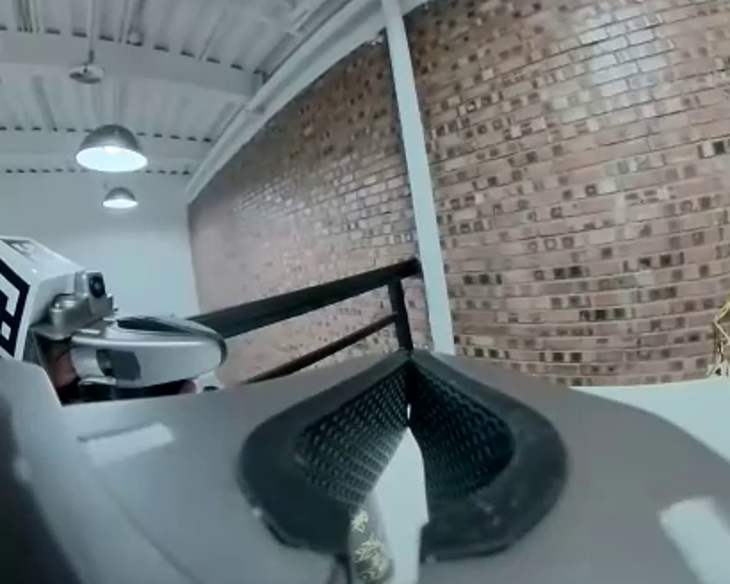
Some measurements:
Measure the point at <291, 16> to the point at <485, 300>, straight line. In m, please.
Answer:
Somewhere around 2.050 m.
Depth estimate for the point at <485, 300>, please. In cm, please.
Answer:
I'd say 115.7 cm.
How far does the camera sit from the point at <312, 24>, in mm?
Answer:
Somewhere near 1344 mm.
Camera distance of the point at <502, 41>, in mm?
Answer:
Close to 717 mm.
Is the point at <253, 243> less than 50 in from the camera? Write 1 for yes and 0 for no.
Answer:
0
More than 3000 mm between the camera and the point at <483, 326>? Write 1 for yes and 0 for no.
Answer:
0
